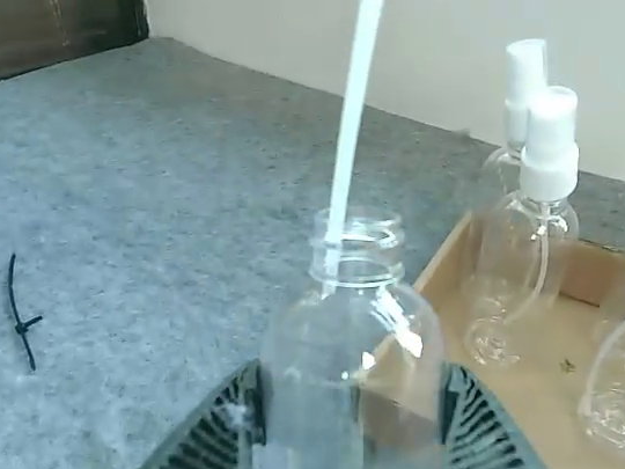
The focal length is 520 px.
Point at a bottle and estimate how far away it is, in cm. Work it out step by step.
Position in the image: (529, 237)
Edge pixels: (491, 214), (573, 243)
Size in pixels = √((573 - 491)² + (243 - 214)²) = 87 px
True size ≈ 3.9 cm
Depth = focal length · true size / size in pixels = 520 · 3.9 / 87 = 23.3 cm
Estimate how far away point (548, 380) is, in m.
0.273
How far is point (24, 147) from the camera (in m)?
0.450
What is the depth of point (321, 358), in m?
0.110
